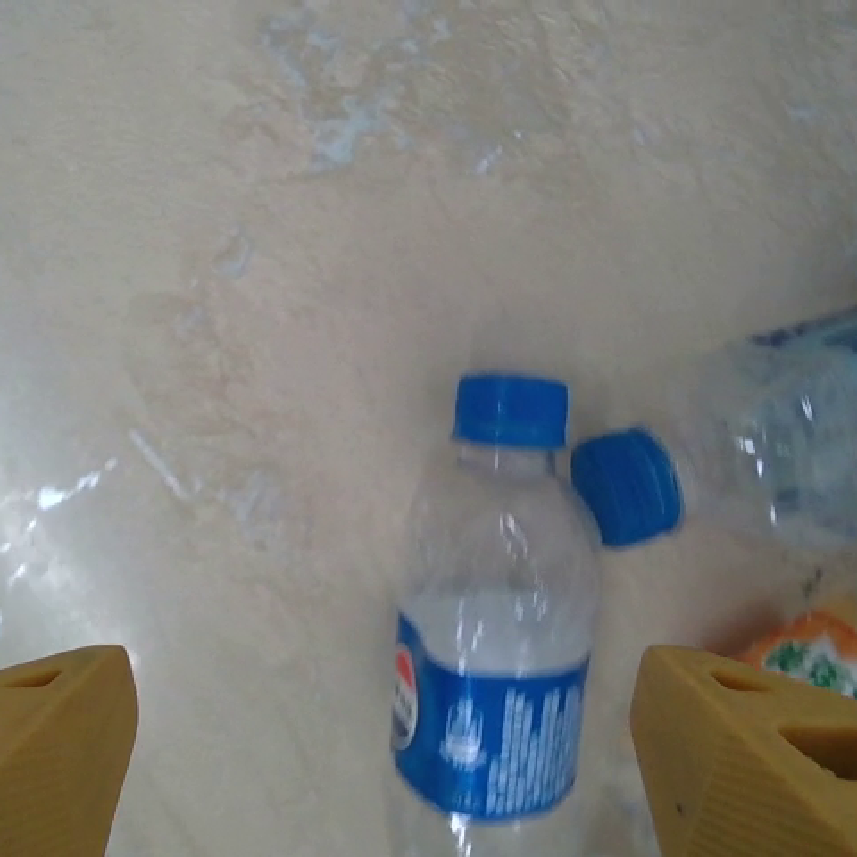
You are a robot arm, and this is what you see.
Operator: left or right of the jaws: the bottle
Robot: Right.
Operator: How much should the hand move up or down, in its own frame, to line up with the shiny printed label?
Robot: Down: 2.9 inches.
Operator: To grab the blue plastic cap, do I steer left or right?
Robot: Right.
Operator: What's the left-right separation from the fingertips to the shiny printed label?
Robot: Right: 1.0 inches.
